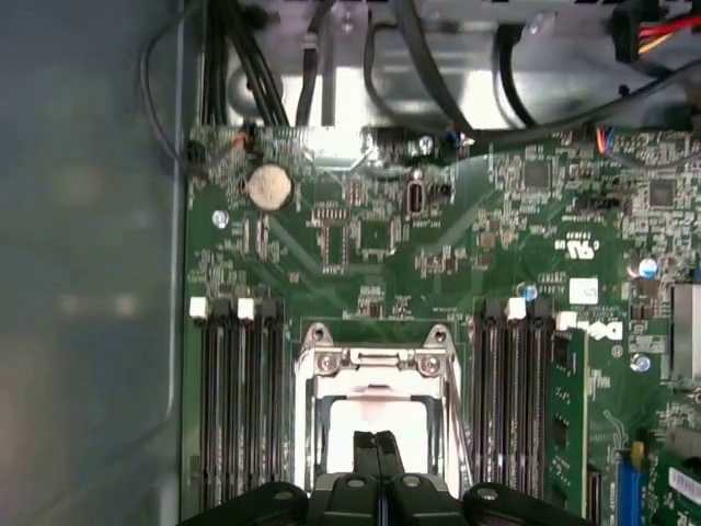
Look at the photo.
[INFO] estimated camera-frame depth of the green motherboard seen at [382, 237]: 8 in.
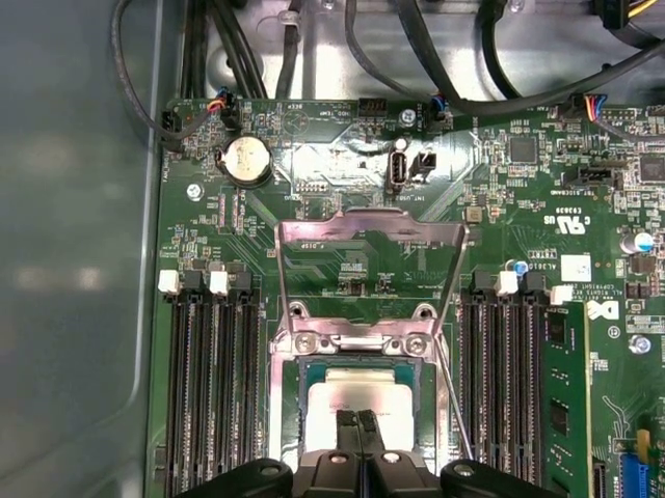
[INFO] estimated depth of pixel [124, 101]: 6 in.
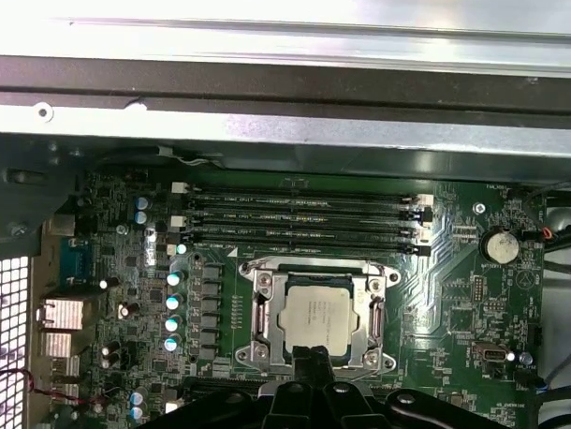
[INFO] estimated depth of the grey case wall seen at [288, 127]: 3 in.
